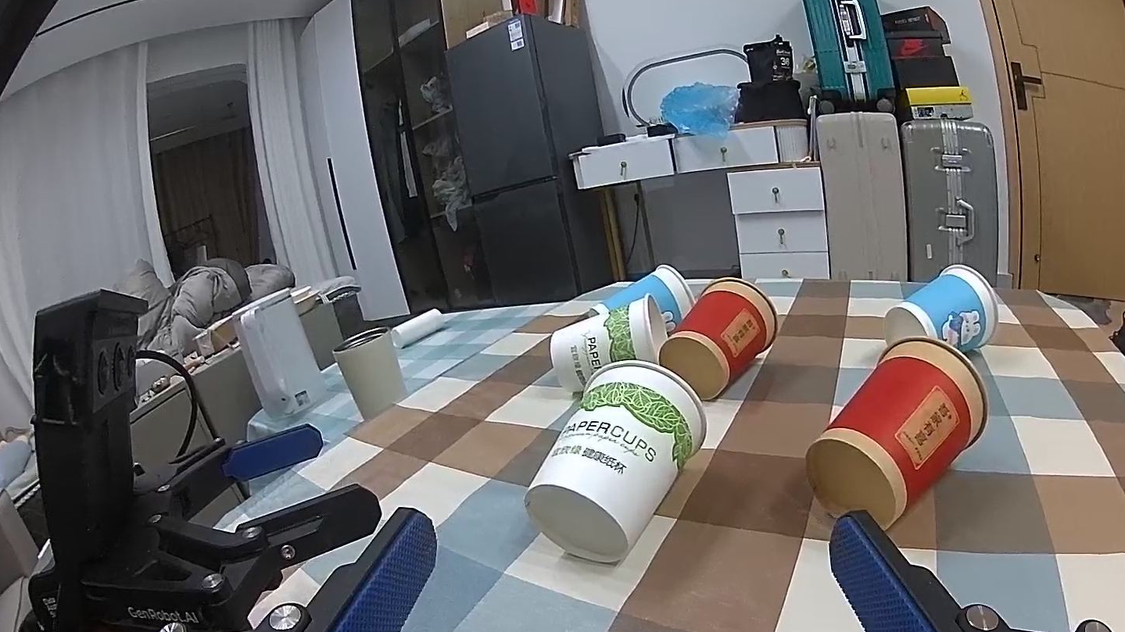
Prompt: Which side of the photo, bottom or top, should a crop start from so that the white-green cup at column 608, row 472 disappears before the blue cup at column 955, row 310?
Options: top | bottom
Response: bottom

Prompt: When shrinking the frame from the right edge only, which survives the crop longest, the white-green cup at column 608, row 472 or the blue cup at column 955, row 310?
Options: the white-green cup | the blue cup
Response: the white-green cup

Prompt: A vertical partition drawn in the image halfway between the white-green cup at column 608, row 472 and the blue cup at column 955, row 310 splits the picture in two. Which part holds the white-green cup at column 608, row 472: left or right?
Options: right | left
Response: left

Prompt: Imagine wiping the image blank with a sideways stroke beginning at the right border. Does the red cup at column 921, row 408 vanish ahead of the centre point?
Options: no | yes
Response: yes

Prompt: If the arm drove the camera straight at either of the red cup at column 921, row 408 or the blue cup at column 955, row 310 at the same speed, which would leave more time to stop before impact?
Options: the red cup | the blue cup
Response: the blue cup

